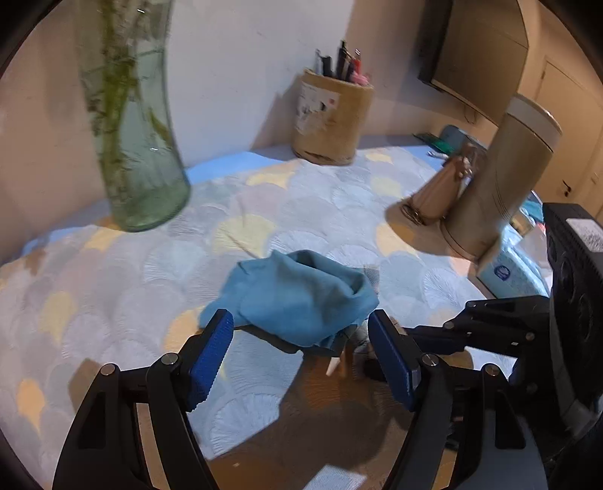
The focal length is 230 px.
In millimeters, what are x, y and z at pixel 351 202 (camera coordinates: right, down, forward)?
(57, -52, 242)

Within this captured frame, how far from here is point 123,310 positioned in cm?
13.1

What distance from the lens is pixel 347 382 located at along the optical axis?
0.130 metres

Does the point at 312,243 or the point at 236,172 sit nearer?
the point at 312,243

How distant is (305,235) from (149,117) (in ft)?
0.593

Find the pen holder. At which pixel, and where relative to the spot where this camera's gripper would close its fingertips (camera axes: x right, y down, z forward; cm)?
(331, 120), offset (4.0, -19.2, 11.6)

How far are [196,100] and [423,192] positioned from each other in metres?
0.278

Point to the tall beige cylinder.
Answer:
(501,181)

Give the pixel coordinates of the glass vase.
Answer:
(132, 150)

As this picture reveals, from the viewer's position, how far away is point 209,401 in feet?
0.359

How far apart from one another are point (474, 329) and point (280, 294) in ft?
0.425

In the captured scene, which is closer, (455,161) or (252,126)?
(455,161)

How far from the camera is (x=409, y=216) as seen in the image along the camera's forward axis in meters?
0.244

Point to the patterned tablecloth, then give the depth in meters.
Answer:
(113,271), 0.148 meters

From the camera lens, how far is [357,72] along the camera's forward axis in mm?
233

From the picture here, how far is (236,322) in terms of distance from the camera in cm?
14.1

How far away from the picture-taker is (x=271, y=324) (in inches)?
5.39

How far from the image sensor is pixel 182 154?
0.246 meters

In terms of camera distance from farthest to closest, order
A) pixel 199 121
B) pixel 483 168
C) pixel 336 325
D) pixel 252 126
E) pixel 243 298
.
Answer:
1. pixel 252 126
2. pixel 199 121
3. pixel 483 168
4. pixel 243 298
5. pixel 336 325

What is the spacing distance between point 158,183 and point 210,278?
11.2 centimetres

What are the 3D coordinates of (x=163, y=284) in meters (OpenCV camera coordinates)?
(-0.101, 0.025, 0.152)
